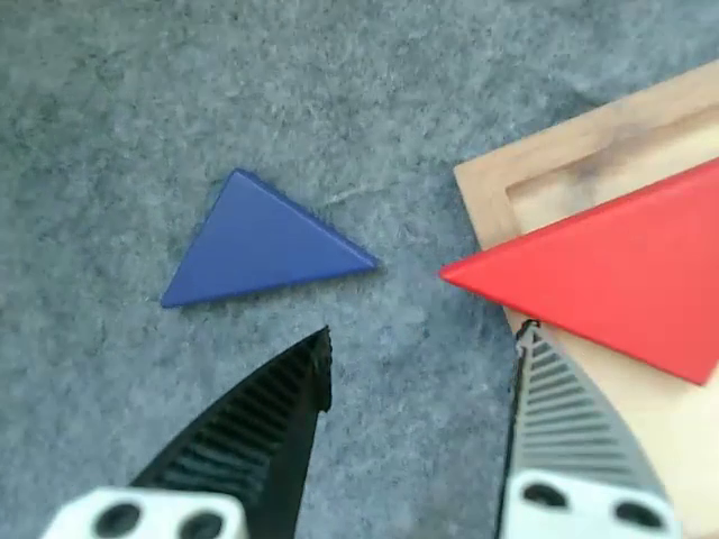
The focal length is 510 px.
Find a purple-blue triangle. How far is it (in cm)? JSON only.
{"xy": [258, 241], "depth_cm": 13.8}
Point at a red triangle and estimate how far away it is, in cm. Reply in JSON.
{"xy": [622, 274], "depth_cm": 11.5}
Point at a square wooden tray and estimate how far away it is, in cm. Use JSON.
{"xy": [649, 135], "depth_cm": 11.9}
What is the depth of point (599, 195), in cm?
12.6
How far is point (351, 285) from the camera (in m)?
0.144
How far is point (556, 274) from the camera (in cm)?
11.5
